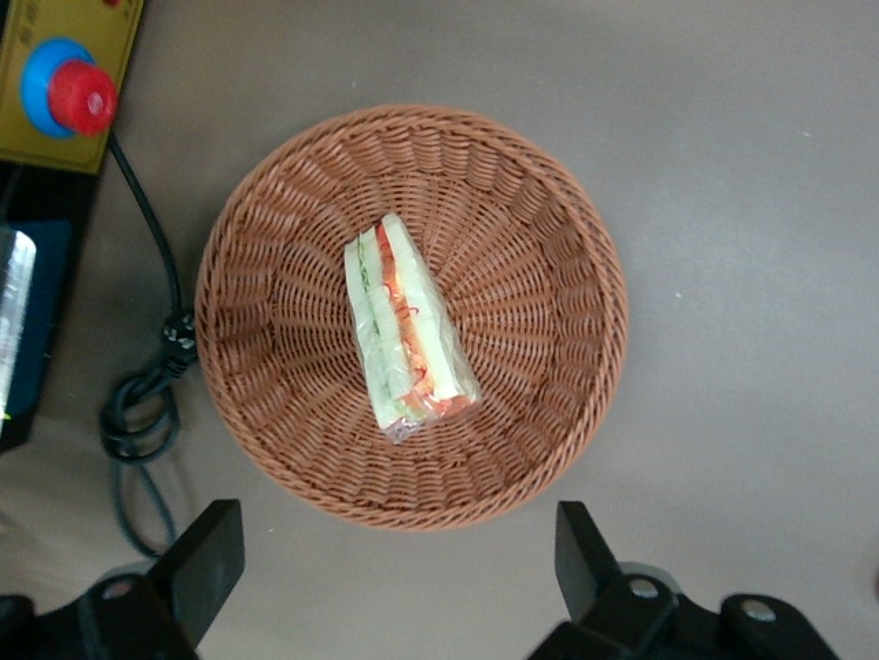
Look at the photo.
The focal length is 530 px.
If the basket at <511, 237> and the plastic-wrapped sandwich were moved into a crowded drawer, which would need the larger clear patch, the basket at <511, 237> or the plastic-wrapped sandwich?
The basket
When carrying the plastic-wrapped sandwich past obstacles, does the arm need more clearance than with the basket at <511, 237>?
No
